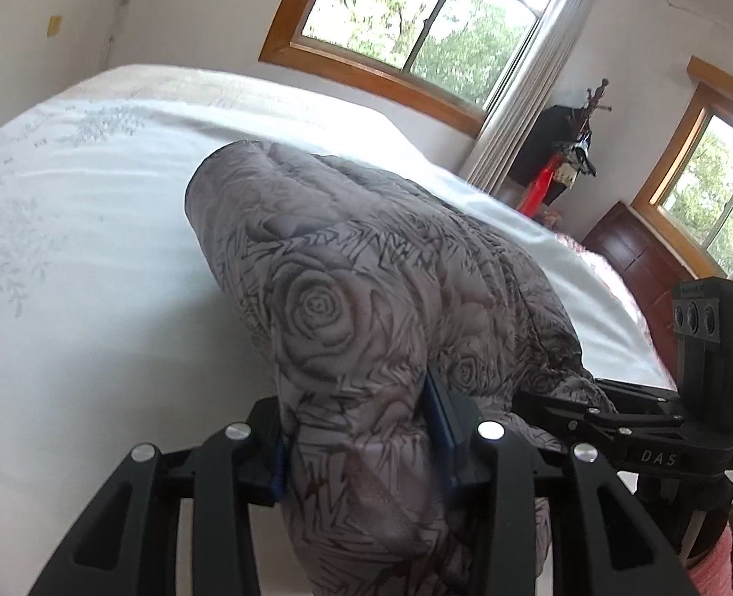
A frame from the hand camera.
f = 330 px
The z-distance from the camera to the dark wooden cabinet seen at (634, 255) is 73.5 inches.
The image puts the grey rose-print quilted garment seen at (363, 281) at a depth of 3.6 inches.
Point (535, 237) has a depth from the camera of 21.1 inches.
